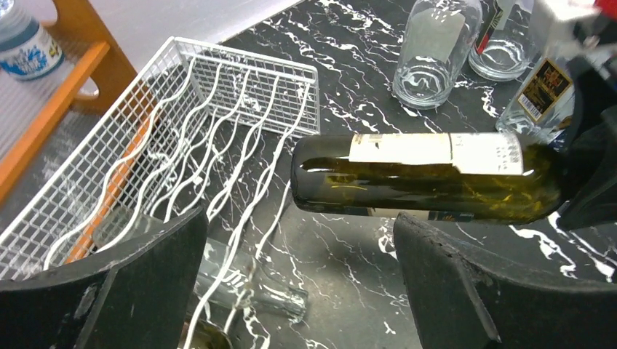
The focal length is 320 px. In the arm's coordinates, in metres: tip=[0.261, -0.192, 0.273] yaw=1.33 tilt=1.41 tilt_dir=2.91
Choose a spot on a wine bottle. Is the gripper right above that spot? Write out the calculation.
Wine bottle: pixel (461, 177)
Spot straight below the gripper: (309, 303)
Gap right in the picture: about 0.118 m
Gap up in the picture: about 0.059 m
Picture right, in the arm's axes = (cos(yaw), sin(yaw)) = (cos(1.33), sin(1.33)) = (0.238, 0.971)
Picture up, in the arm's axes = (-sin(yaw), cos(yaw)) = (-0.971, 0.238)
Move = gap right * picture right + gap up * picture up = 0.118 * (0.238, 0.971) + 0.059 * (-0.971, 0.238) = (-0.029, 0.129) m
New position = tip + move = (0.261, -0.192) + (-0.029, 0.129) = (0.232, -0.063) m
Length of the move = sqrt((-0.029)^2 + 0.129^2) = 0.132 m
Lined up (within 0.02 m)? 0.132 >= 0.02, so no
